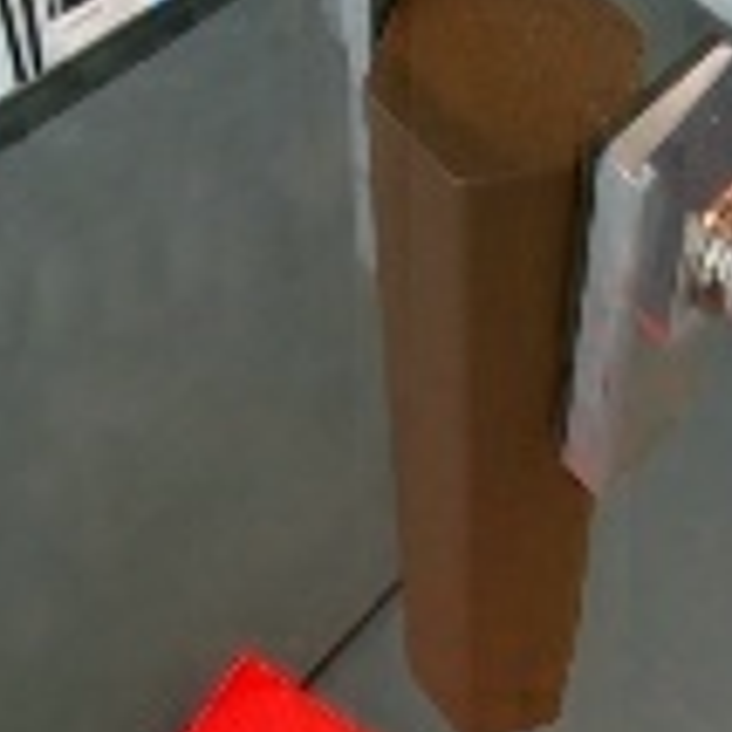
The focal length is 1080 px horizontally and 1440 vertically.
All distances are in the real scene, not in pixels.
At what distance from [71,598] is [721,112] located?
0.368m

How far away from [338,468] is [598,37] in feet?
1.223

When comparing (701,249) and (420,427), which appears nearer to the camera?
(701,249)

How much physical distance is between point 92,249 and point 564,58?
350 mm

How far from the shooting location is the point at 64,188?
449 mm

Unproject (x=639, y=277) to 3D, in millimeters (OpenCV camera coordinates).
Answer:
(29, -7, 111)

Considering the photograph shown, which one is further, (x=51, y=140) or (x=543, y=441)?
(x=51, y=140)

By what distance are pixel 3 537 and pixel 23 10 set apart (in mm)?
250

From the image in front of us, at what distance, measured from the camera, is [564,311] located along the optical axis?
0.411 feet

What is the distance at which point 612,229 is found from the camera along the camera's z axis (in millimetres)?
112

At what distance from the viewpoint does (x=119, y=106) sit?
1.523 ft

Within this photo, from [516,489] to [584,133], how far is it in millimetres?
40

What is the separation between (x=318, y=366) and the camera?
49.4cm

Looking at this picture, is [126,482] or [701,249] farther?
[126,482]

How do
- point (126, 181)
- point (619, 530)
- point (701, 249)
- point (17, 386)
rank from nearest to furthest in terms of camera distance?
1. point (701, 249)
2. point (17, 386)
3. point (126, 181)
4. point (619, 530)

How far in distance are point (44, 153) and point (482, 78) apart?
13.89 inches

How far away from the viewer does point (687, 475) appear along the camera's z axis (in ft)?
1.767

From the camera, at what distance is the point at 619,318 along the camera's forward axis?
11.5 centimetres

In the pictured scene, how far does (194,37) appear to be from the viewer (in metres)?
0.485

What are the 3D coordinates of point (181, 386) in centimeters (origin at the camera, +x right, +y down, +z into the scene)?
(-7.7, 0.7, 46.3)

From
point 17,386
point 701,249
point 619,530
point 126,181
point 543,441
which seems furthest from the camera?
point 619,530

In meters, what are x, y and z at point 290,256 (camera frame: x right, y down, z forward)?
(-0.033, -0.036, 0.494)

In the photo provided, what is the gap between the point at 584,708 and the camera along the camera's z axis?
46.4cm
